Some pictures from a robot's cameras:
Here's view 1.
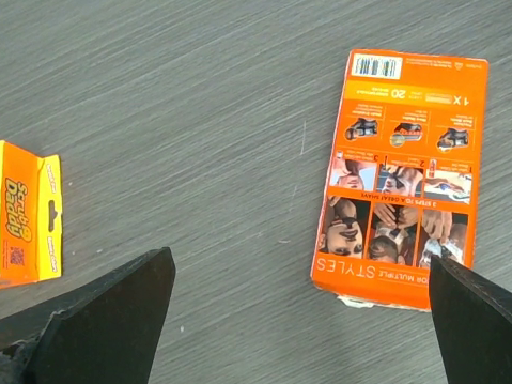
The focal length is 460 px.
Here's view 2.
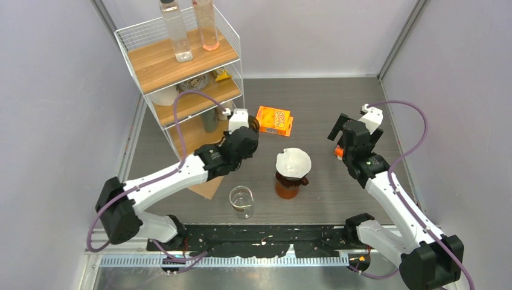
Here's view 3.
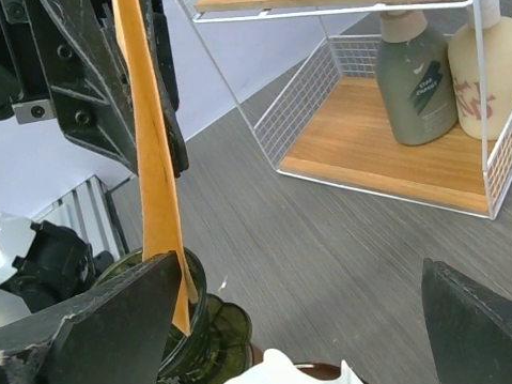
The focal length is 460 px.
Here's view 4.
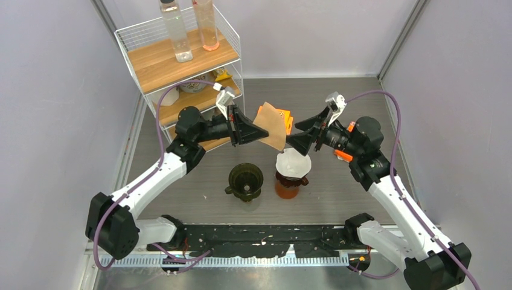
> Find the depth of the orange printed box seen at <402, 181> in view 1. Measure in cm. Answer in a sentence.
The orange printed box seen at <402, 181> in view 1 lies at roughly 30.5 cm from the camera.
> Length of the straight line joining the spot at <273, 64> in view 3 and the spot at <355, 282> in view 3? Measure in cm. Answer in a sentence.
A string stretched from the spot at <273, 64> in view 3 to the spot at <355, 282> in view 3 would measure 49.7 cm.
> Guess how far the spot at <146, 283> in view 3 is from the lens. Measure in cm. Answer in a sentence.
Along the camera's viewing axis, the spot at <146, 283> in view 3 is 12.5 cm out.
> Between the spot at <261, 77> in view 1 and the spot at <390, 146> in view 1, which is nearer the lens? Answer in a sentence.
Between the spot at <390, 146> in view 1 and the spot at <261, 77> in view 1, the one closer to the camera is the spot at <390, 146> in view 1.
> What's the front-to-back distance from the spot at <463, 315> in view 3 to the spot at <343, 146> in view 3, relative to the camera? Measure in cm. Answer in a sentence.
The depth offset of the spot at <343, 146> in view 3 relative to the spot at <463, 315> in view 3 is 51.0 cm.
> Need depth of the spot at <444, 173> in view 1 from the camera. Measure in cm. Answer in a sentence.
The spot at <444, 173> in view 1 lies at roughly 30.0 cm from the camera.
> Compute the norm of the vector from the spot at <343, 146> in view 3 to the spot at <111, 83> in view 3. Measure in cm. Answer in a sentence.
The spot at <111, 83> in view 3 lies at a distance from the spot at <343, 146> in view 3 of about 45.8 cm.
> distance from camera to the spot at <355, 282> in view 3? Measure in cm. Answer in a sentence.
The distance from the camera to the spot at <355, 282> in view 3 is 48.7 cm.
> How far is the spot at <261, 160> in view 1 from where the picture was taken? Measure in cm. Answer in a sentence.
The depth of the spot at <261, 160> in view 1 is 36.0 cm.
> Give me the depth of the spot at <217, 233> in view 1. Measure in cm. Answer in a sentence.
The camera is separated from the spot at <217, 233> in view 1 by 35.0 cm.
